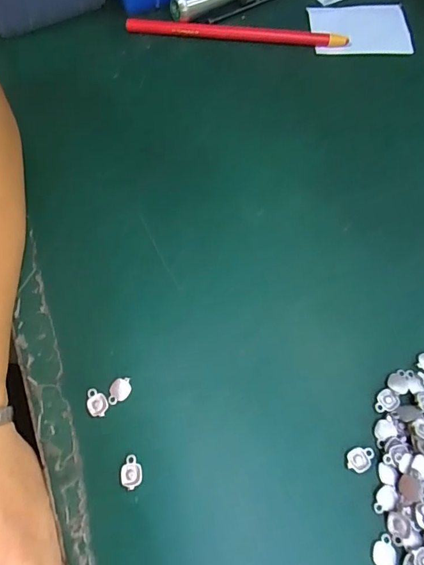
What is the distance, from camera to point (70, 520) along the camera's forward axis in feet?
0.655

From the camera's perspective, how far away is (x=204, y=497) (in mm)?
209

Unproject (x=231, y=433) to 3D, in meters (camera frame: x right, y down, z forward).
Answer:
(0.008, 0.073, 0.219)

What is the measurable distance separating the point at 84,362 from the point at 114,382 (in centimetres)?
2.0

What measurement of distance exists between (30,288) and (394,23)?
0.334 metres

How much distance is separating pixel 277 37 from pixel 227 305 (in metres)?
0.220

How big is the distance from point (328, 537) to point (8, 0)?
0.390 m

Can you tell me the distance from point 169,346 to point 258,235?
86mm

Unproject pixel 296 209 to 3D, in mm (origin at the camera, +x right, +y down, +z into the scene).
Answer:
(51, -46, 267)

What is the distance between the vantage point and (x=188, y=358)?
9.11 inches

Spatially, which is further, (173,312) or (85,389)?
(173,312)

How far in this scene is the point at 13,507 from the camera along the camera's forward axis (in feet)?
0.596

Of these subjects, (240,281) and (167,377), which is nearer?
(167,377)

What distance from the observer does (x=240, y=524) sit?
207 millimetres

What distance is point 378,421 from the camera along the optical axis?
227 mm

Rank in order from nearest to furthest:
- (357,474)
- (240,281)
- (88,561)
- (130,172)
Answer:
1. (88,561)
2. (357,474)
3. (240,281)
4. (130,172)

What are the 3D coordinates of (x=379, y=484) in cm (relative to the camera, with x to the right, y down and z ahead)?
(7.6, 9.2, 21.7)

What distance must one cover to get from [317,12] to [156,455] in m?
0.342

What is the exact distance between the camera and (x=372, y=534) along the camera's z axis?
0.688 feet

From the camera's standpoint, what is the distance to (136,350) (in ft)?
0.753

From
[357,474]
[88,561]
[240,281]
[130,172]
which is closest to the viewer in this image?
[88,561]

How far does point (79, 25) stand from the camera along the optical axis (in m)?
0.324
